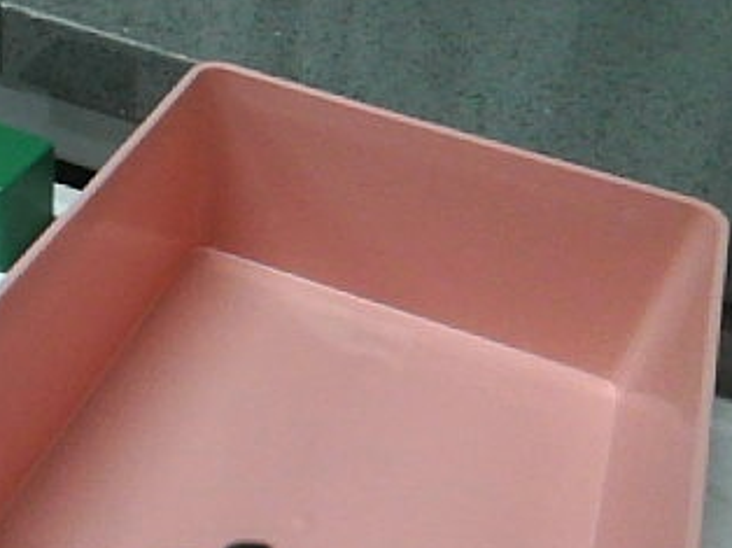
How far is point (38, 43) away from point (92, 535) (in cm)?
25.3

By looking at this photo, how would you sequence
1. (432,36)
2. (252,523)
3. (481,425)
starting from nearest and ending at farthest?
(252,523), (481,425), (432,36)

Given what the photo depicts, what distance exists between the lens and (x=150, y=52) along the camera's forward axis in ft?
1.765

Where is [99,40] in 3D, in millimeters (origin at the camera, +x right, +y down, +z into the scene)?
(-127, -111, 541)

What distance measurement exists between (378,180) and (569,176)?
83 millimetres

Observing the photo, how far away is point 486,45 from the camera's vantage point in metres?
0.607

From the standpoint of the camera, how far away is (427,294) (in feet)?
1.829

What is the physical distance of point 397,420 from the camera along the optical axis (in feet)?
1.663

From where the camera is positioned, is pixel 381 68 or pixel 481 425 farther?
pixel 381 68

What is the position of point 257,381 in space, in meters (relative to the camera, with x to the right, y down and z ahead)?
(-0.048, 0.048, 0.507)

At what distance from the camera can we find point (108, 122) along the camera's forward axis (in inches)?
22.41

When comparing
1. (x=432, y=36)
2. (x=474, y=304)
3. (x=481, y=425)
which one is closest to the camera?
(x=481, y=425)

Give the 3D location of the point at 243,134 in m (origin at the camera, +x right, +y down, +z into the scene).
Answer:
(-0.057, -0.065, 0.535)

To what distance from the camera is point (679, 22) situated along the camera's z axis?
2.202 ft

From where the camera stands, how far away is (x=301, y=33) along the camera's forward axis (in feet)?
1.901

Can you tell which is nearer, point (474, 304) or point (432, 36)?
point (474, 304)

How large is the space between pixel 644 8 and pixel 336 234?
0.246m

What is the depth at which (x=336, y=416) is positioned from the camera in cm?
50.0

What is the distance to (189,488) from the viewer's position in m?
0.451

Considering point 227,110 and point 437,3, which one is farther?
point 437,3

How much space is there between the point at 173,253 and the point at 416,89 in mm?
138

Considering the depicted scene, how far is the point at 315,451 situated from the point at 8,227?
183 millimetres

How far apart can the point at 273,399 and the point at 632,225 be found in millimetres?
170
